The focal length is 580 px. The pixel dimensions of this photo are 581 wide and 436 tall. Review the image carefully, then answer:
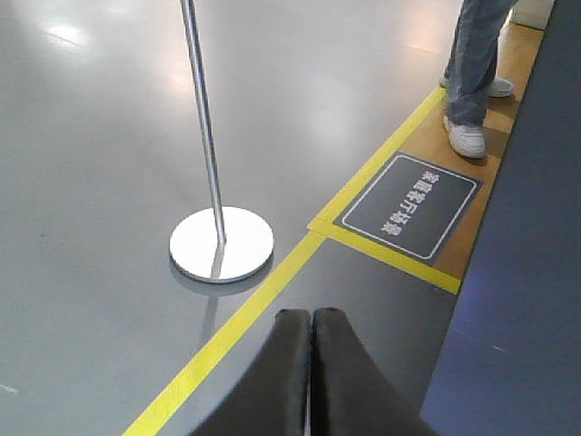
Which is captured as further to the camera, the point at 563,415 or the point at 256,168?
the point at 256,168

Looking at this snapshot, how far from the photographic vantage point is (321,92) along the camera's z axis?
2260 millimetres

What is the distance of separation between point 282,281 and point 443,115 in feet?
3.341

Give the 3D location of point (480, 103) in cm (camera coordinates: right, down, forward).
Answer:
(64.8, -39.3, 197.7)

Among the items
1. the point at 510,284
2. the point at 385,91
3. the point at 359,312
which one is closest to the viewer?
the point at 510,284

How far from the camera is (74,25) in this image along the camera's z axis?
104.97 inches

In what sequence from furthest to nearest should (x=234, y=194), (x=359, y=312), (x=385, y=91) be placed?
(x=385, y=91) → (x=234, y=194) → (x=359, y=312)

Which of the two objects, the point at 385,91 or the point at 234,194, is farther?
the point at 385,91

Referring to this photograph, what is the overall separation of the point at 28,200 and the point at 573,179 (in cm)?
159.4

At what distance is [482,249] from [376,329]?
0.809m

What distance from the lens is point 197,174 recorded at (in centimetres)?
185.0

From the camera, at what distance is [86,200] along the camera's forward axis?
175.1cm

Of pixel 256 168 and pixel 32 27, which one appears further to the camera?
pixel 32 27

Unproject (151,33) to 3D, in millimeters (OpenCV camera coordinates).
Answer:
(-613, -818, 2618)

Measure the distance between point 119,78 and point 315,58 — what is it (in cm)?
80.1

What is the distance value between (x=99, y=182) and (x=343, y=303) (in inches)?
33.70

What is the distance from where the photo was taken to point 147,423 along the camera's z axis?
1.228m

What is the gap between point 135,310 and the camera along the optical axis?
1443mm

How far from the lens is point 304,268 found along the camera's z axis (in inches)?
60.85

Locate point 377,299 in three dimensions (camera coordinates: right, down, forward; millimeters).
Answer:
(219, 205, 1469)

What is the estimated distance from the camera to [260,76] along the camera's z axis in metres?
2.346

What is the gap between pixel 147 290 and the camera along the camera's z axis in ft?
4.891

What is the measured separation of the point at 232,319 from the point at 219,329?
0.040 meters
